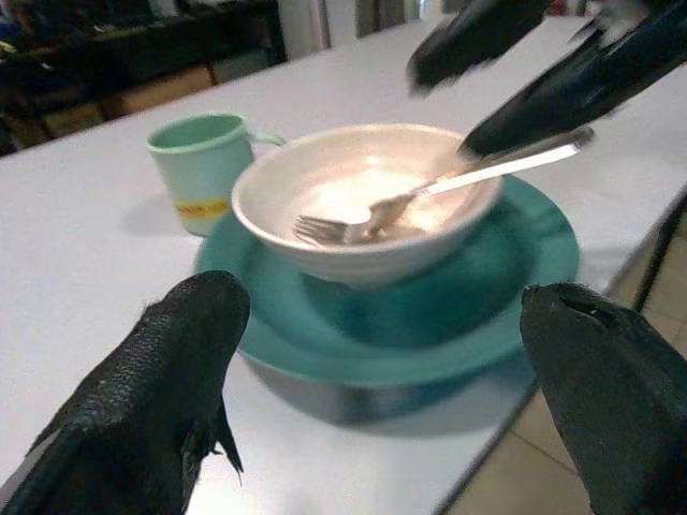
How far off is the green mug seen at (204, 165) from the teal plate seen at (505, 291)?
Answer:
about 22.2 cm
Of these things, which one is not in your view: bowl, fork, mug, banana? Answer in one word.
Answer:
Banana
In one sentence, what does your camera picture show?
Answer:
It shows dark gripper fingers around a teal plate holding a pale bowl with cutlery in it, next to a light green mug on a white table.
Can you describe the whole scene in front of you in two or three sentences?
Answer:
A pale bowl with silver cutlery in it rests on a teal plate on a white table, and a light green mug stands beside it. Dark gripper fingers reach in from the edges of the view. The background is blurry, with a tiled floor visible past the table's edge.
